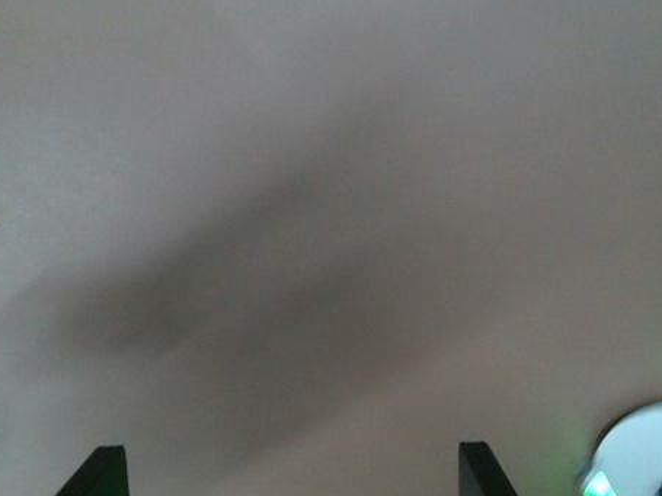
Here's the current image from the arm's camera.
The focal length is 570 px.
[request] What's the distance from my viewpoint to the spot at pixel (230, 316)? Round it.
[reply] Roughly 0.61 m.
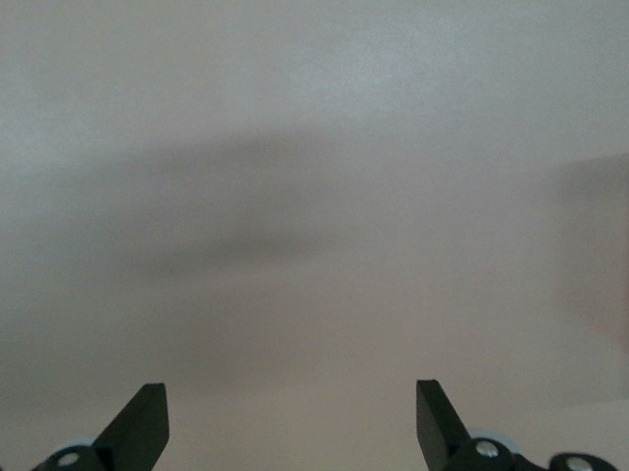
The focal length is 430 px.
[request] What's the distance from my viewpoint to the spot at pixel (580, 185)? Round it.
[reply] Roughly 0.48 m.
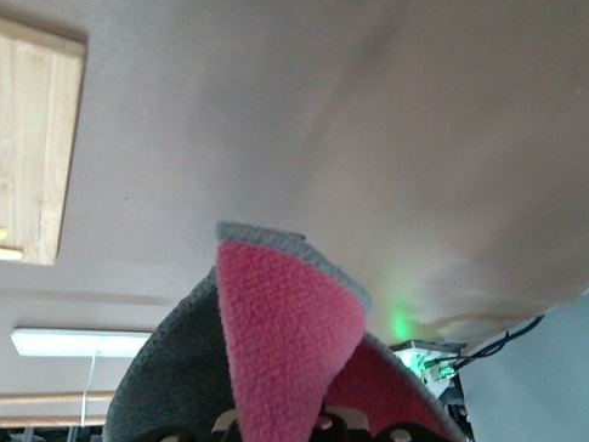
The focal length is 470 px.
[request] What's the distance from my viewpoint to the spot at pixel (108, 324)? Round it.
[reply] Roughly 0.80 m.
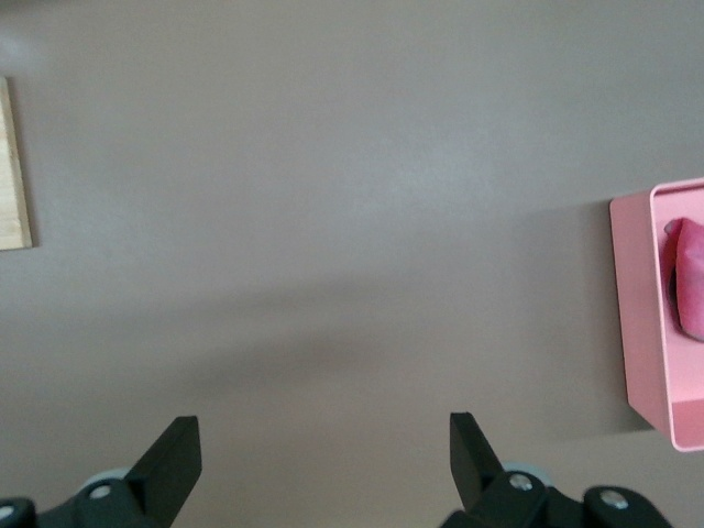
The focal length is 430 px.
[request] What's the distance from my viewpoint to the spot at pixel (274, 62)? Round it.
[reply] Roughly 0.58 m.
